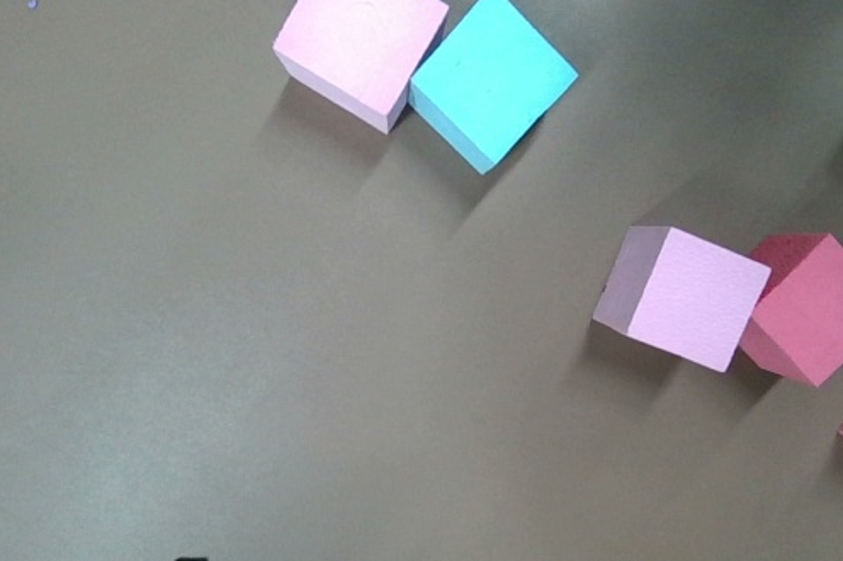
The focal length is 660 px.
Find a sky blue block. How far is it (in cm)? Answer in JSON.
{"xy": [497, 73], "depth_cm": 31.8}
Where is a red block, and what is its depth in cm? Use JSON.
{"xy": [821, 306], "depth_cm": 34.6}
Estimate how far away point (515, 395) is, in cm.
40.8
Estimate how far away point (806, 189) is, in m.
0.40
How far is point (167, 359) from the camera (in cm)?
39.3
